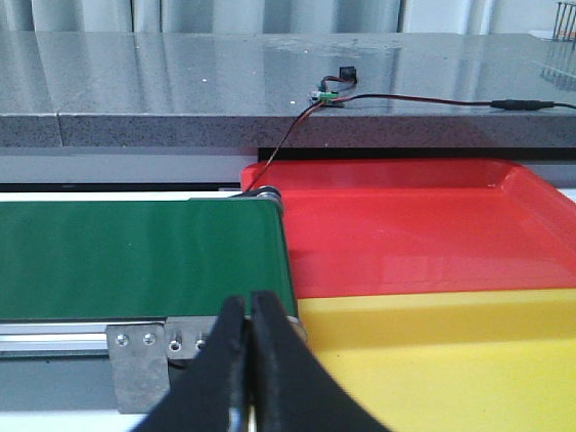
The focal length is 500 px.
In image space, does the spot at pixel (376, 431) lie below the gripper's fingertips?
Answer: Yes
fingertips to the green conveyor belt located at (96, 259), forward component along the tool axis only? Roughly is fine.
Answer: 206 mm
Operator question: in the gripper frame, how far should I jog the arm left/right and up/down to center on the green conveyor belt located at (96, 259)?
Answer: Left by 105 mm, down by 89 mm
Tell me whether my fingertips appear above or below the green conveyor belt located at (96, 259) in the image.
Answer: Below
